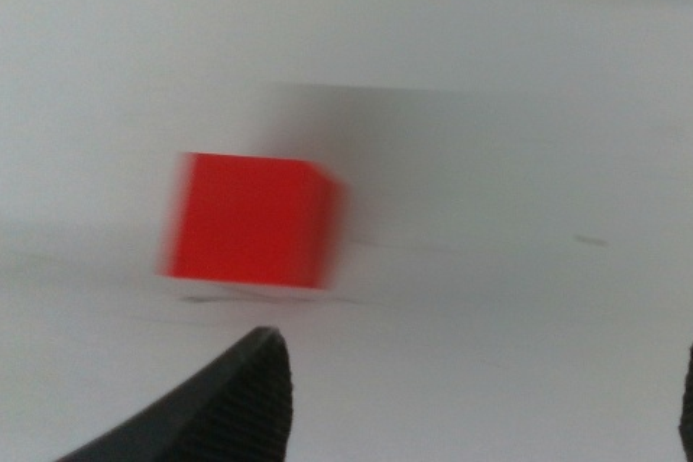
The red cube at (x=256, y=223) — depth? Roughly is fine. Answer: 24 centimeters
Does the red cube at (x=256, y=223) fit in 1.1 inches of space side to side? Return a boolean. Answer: false
